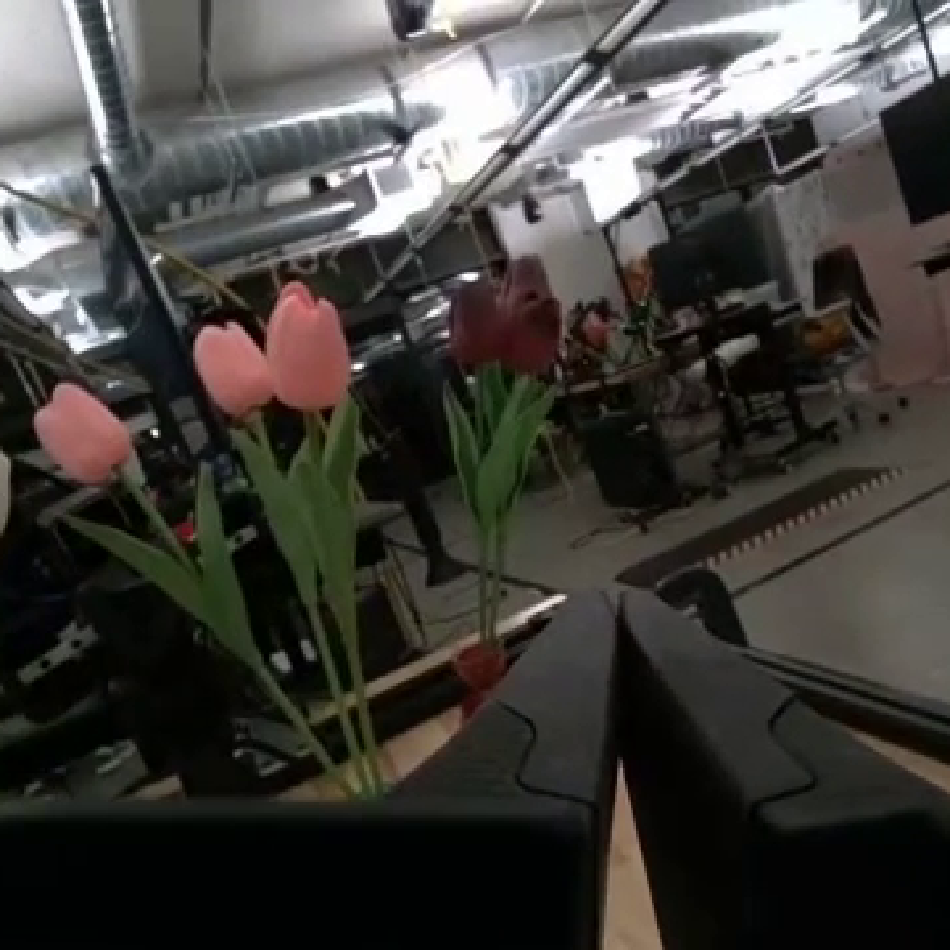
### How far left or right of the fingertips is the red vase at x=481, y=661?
left: 48 millimeters

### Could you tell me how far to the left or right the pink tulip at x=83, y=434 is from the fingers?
left: 225 millimeters

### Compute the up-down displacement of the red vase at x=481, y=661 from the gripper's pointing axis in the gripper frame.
down: 239 millimeters

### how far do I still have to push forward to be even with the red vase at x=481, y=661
about 367 millimeters

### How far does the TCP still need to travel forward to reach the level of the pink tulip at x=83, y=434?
about 284 millimeters

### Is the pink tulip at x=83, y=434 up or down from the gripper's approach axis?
down

